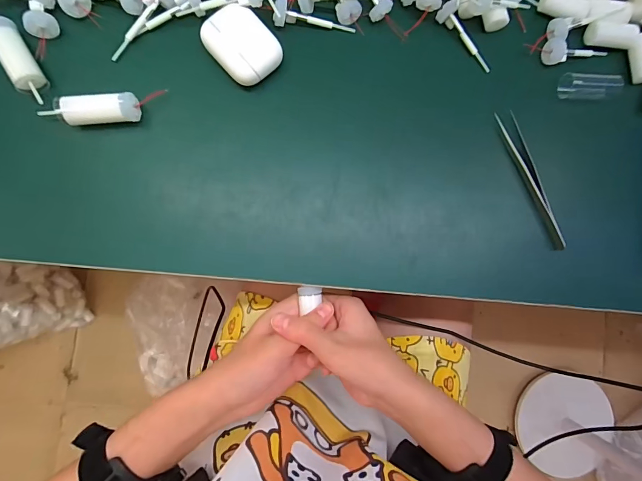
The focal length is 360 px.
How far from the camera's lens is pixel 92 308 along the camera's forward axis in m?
1.01

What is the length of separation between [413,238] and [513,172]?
0.350ft

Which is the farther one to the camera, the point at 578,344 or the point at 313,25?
the point at 578,344

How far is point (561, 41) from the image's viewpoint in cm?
29.7

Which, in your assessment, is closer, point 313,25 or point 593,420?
point 313,25

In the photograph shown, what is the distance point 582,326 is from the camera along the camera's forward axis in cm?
107.0

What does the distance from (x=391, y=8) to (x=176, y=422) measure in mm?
376

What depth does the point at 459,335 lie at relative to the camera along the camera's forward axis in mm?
494

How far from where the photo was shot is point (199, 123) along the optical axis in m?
0.30

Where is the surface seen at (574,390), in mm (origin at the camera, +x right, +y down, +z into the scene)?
(769, 455, 1022)

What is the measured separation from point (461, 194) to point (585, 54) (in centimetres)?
17.7

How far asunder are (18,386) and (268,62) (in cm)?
114.1

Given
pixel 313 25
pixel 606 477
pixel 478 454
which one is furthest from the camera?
pixel 606 477

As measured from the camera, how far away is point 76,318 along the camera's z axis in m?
0.99

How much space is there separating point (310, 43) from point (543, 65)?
0.691 ft

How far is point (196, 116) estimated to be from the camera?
30.3cm

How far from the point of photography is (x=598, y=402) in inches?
40.18

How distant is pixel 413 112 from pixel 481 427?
0.899ft

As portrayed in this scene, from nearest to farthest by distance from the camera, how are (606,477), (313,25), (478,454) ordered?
(478,454)
(313,25)
(606,477)

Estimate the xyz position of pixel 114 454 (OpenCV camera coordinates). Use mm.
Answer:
(-146, 153, 272)

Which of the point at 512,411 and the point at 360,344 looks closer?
the point at 360,344

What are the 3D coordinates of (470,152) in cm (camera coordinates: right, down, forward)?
(13.0, -7.7, 30.1)

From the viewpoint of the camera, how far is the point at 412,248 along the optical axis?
30.2cm
